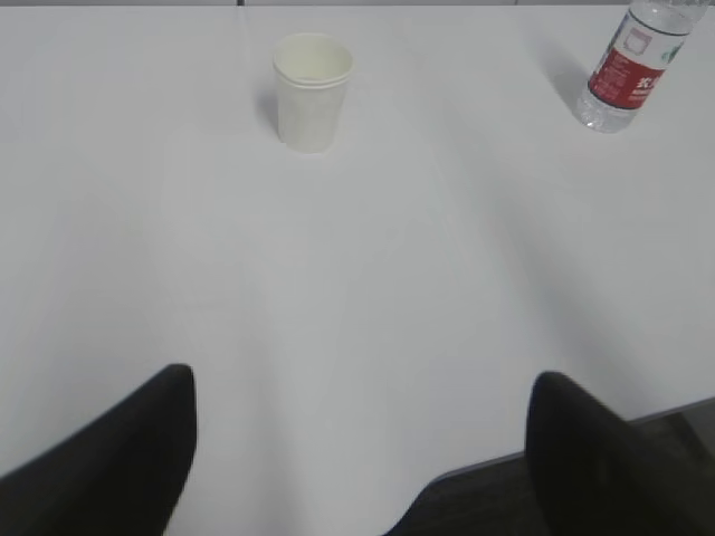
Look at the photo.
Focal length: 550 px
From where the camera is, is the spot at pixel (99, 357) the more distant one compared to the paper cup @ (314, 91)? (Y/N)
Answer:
N.
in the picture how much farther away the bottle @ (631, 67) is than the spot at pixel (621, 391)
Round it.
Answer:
Roughly 13 centimeters.
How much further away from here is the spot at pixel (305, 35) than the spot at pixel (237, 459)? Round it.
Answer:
Roughly 15 centimeters.
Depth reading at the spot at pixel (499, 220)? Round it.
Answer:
Roughly 48 centimeters.
